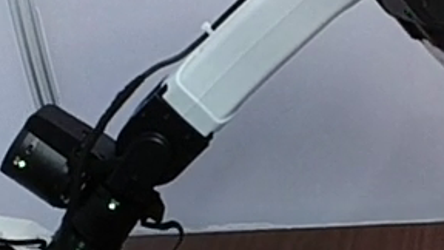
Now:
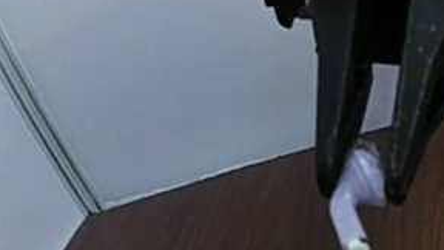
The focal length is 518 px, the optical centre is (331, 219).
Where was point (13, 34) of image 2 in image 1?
[49, 32]
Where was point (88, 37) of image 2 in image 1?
[127, 58]
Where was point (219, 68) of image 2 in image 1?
[254, 124]
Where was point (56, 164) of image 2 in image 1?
hidden
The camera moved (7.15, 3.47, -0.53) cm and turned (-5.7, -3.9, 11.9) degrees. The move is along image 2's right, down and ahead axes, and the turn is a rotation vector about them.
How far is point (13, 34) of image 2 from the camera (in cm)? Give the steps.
Match in image 1: (49, 32)
Lens distortion: too large to triangulate
Estimated depth ≈ 73.7 cm
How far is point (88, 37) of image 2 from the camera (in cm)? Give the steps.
Match in image 1: (127, 58)
Lens distortion: too large to triangulate
Estimated depth ≈ 73.7 cm
